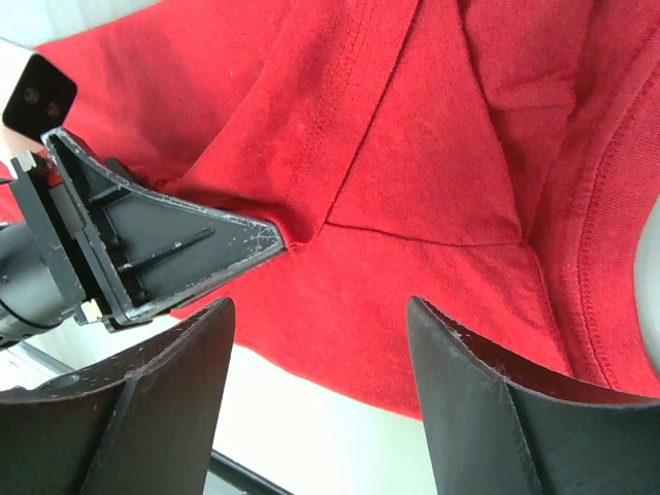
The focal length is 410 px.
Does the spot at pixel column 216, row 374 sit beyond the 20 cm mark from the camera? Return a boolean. false
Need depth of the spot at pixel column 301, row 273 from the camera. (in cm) The camera sees the spot at pixel column 301, row 273 at a depth of 23.2 cm.
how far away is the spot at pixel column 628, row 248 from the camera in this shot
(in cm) Looking through the camera, the spot at pixel column 628, row 248 is about 14.6 cm away.
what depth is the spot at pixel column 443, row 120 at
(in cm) From the lens, the spot at pixel column 443, row 120 is about 15.7 cm away.
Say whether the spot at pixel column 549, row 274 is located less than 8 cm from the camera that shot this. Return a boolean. false
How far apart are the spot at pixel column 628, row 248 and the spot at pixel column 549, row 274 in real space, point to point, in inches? The Euclidean distance from the spot at pixel column 628, row 248 to the spot at pixel column 549, row 274 measures 1.1 in.
